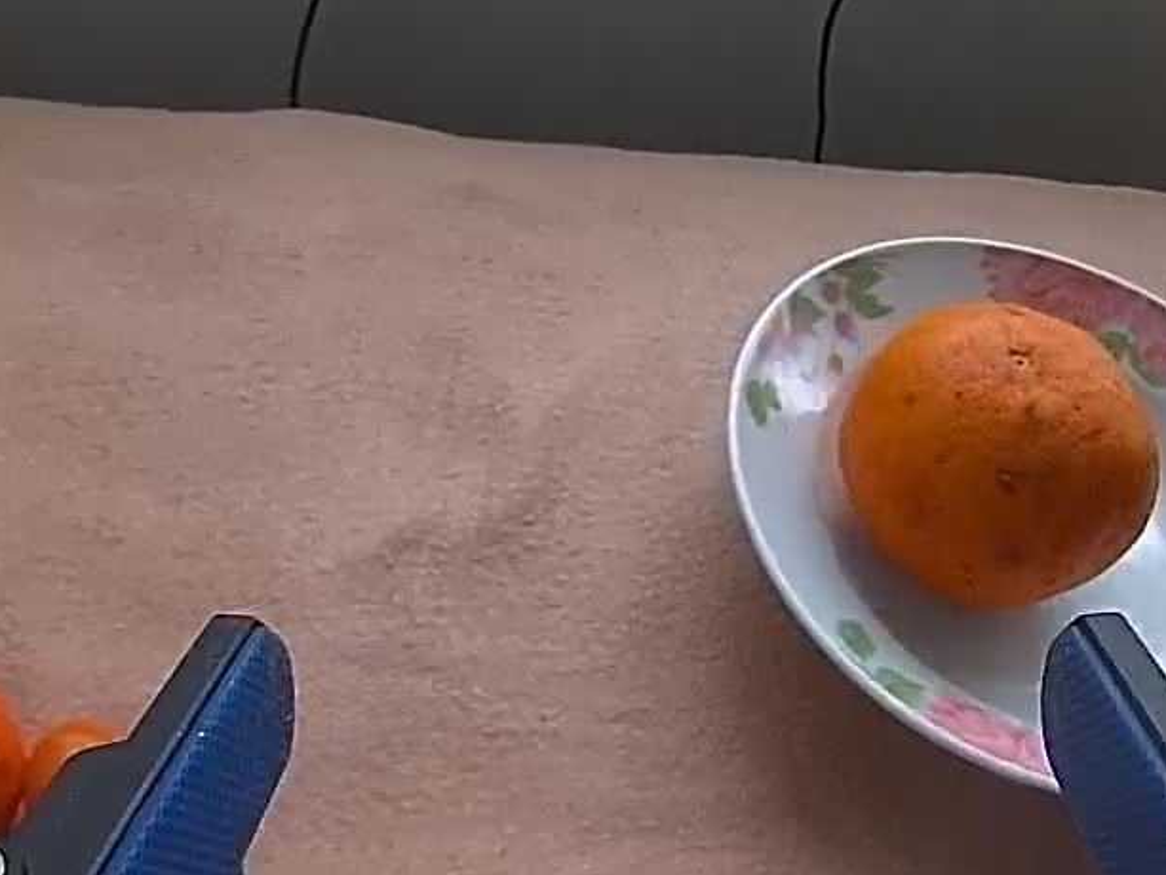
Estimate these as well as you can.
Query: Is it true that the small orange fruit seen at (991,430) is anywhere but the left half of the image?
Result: Yes
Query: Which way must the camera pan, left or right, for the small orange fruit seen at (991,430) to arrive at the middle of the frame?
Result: Right
